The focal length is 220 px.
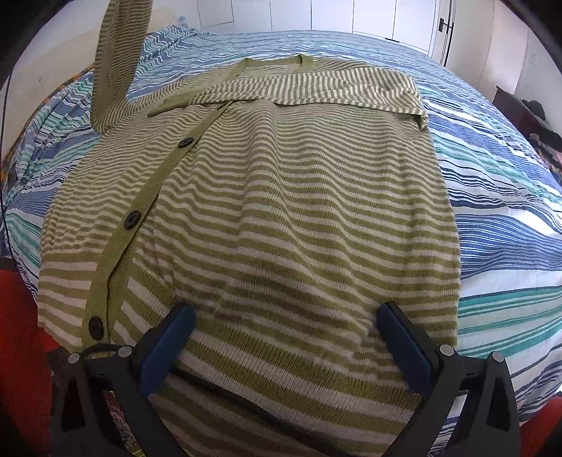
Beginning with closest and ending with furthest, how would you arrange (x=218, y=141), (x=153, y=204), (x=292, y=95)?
(x=153, y=204) → (x=218, y=141) → (x=292, y=95)

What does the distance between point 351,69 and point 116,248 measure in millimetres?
370

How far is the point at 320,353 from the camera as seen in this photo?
79mm

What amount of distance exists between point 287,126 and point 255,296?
13.8cm

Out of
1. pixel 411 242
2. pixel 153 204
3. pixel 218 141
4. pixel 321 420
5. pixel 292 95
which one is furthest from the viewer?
pixel 292 95

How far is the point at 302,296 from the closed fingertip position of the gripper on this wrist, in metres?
0.04

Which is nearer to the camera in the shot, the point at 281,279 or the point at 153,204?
the point at 281,279

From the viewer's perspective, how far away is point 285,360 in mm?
80

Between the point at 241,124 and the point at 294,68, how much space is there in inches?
9.70

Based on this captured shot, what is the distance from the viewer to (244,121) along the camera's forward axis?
168 mm

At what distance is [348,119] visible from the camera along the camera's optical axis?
0.17 metres

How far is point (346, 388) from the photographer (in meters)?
0.07

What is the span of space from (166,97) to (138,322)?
378 mm

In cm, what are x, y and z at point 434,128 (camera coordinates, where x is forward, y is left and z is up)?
(17.8, -17.2, 13.0)

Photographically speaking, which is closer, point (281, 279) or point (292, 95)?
point (281, 279)

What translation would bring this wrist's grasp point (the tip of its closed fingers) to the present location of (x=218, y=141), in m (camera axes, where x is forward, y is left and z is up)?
(0.019, 0.052, 0.113)

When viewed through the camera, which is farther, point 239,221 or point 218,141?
point 218,141

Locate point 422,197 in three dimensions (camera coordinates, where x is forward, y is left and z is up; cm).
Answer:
(10.8, -8.2, 2.6)

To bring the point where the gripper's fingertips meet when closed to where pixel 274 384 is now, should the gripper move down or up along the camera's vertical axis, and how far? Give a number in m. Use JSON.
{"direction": "down", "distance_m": 0.023}

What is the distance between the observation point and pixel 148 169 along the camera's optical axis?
0.14 m

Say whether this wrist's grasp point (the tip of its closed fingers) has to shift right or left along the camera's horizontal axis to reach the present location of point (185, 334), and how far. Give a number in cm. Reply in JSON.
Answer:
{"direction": "left", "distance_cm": 4.6}

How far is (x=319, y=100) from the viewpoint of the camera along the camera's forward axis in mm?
197

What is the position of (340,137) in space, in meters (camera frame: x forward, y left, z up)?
(0.148, -0.042, 0.079)

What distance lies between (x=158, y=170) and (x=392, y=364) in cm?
19.4

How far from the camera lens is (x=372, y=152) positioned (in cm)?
13.8

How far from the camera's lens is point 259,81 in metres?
0.25

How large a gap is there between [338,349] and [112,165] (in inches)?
10.18
